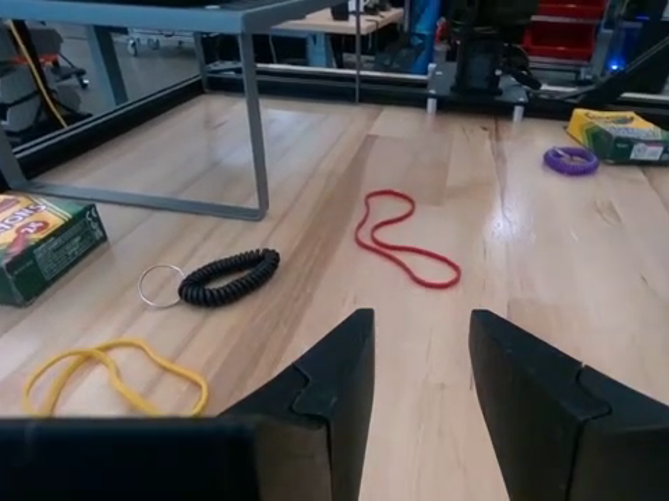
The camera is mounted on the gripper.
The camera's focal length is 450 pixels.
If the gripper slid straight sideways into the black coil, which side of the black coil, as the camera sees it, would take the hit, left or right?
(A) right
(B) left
A
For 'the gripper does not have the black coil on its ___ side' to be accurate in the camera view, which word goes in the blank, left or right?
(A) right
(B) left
A
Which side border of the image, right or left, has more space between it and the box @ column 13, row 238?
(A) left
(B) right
B
